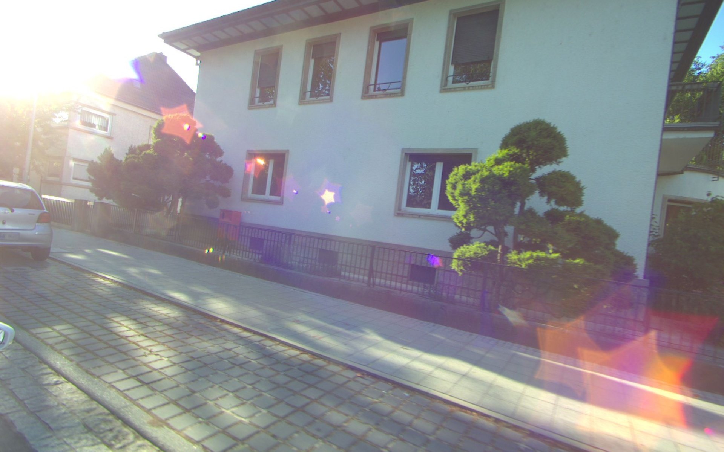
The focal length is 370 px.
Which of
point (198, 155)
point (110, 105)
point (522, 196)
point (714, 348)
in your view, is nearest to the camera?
point (522, 196)

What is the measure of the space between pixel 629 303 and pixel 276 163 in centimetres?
1261

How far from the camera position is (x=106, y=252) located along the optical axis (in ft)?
30.9

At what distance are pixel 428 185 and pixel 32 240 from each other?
1234 centimetres

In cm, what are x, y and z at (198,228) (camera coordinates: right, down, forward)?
(-628, -29, 1417)

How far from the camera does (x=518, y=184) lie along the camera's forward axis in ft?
19.3

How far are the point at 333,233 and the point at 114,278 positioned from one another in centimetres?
571

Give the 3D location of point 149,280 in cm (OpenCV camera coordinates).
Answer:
(-398, 79, 690)

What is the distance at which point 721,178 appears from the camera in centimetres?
1178

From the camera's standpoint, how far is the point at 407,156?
9.98m

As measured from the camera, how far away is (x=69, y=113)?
20.9 meters

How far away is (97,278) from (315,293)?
155 inches

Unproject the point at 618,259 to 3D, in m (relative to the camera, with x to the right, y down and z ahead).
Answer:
(4.42, 0.40, 6.45)

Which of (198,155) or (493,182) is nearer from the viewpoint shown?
(493,182)

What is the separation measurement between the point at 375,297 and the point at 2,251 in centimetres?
836

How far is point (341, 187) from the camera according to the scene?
10992mm

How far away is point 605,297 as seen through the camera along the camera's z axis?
528 cm

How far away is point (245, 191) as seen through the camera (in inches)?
518

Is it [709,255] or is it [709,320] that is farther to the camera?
[709,255]

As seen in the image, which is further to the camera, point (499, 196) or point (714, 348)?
point (714, 348)

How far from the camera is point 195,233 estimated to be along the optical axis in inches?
563

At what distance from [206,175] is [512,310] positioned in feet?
31.6

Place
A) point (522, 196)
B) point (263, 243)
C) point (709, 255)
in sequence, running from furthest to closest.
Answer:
point (263, 243), point (709, 255), point (522, 196)
